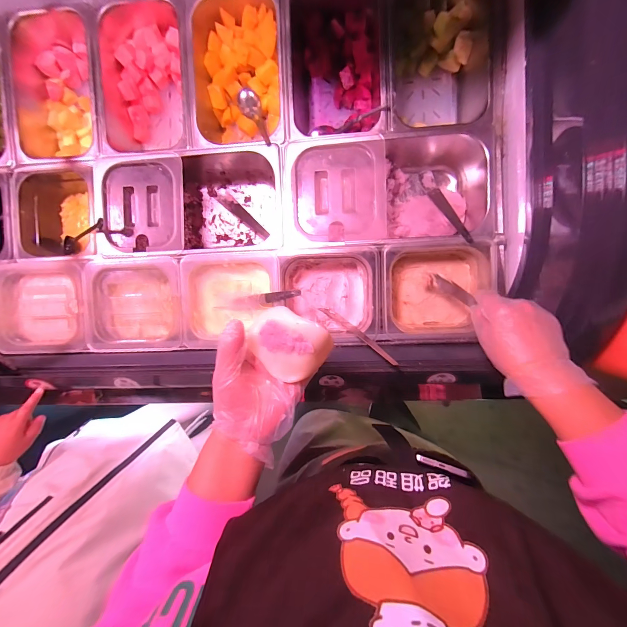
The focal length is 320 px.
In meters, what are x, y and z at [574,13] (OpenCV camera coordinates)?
(0.302, -0.348, 0.366)

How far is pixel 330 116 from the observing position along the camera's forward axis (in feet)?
1.95

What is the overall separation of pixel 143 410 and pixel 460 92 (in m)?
1.03

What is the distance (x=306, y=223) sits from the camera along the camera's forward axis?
52.2cm

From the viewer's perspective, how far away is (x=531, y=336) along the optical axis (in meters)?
0.35

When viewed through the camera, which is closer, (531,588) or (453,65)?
(531,588)

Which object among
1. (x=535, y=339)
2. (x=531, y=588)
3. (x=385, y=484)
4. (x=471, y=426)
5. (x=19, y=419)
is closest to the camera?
(x=531, y=588)

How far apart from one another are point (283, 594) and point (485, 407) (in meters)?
1.45

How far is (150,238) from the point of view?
557 millimetres

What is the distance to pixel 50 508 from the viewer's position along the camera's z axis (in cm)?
46.7

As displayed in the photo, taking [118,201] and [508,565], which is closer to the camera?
[508,565]

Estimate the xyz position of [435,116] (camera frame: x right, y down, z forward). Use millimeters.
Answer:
(220, -355, 569)

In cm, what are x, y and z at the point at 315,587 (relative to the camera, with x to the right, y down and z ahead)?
(0.1, 17.7, 20.4)

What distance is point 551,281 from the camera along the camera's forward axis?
474 millimetres

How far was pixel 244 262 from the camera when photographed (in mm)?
529

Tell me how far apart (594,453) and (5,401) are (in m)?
1.06

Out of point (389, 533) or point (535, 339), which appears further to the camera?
point (535, 339)

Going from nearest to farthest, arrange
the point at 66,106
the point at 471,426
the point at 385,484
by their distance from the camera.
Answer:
the point at 385,484, the point at 66,106, the point at 471,426

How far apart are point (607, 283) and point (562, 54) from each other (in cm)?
28.3

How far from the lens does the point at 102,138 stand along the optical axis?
55.2cm

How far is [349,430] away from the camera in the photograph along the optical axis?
0.69 m

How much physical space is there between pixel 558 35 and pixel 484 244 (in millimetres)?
258

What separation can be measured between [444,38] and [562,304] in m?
0.46
